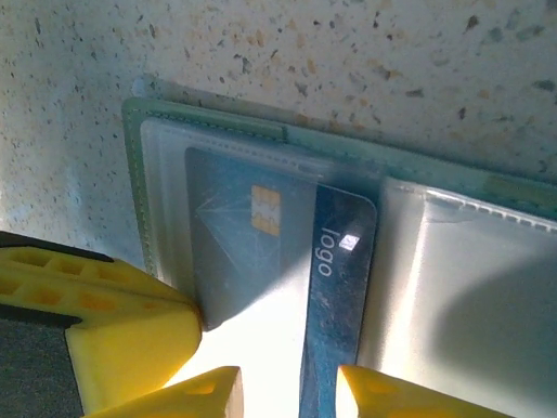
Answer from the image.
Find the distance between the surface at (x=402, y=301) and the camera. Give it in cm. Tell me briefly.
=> Roughly 8.4 cm.
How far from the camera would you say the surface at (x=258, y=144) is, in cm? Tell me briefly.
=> 9.9 cm, roughly.
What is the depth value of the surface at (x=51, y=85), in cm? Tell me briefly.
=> Roughly 17.0 cm.
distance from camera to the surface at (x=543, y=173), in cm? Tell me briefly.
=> 6.8 cm or so.
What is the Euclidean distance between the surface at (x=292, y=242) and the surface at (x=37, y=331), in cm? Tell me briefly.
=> Close to 6.1 cm.
